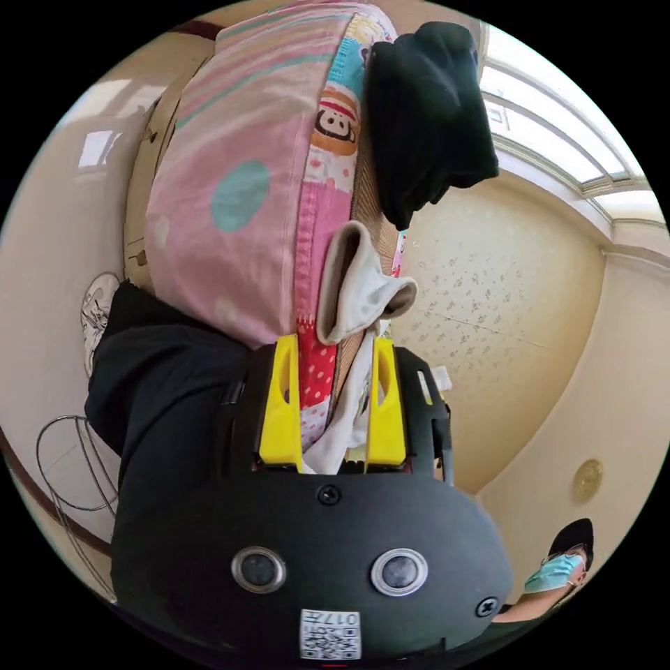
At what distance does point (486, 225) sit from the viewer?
1.170 metres

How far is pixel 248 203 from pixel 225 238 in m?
0.038

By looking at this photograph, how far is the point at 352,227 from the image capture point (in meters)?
0.154

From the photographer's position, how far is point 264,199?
0.127 metres

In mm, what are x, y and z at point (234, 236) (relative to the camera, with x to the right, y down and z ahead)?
(-89, -92, 144)

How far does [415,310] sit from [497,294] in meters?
0.777

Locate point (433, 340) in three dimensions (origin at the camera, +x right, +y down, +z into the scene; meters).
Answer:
(0.868, -0.025, 1.663)

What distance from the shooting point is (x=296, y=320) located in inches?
7.04

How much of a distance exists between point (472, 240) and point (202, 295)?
1.828 meters

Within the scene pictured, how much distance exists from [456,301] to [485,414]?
4.403ft

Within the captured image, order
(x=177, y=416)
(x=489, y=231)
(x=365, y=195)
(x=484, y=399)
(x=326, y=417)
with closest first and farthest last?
(x=177, y=416)
(x=365, y=195)
(x=326, y=417)
(x=489, y=231)
(x=484, y=399)

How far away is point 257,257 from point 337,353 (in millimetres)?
137

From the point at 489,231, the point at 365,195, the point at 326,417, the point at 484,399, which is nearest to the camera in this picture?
the point at 365,195

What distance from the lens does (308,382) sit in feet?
0.705

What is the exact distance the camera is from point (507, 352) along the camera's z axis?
1475 mm

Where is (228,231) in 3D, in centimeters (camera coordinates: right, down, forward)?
(-9.6, -9.8, 14.2)

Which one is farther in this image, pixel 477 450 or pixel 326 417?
pixel 477 450

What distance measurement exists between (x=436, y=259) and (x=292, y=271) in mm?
1637

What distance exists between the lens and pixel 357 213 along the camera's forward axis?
18.8cm

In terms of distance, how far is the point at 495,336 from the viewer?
1.472 m

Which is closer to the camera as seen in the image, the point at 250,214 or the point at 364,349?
the point at 250,214

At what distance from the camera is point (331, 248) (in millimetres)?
162

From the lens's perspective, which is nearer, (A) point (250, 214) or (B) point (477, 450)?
(A) point (250, 214)
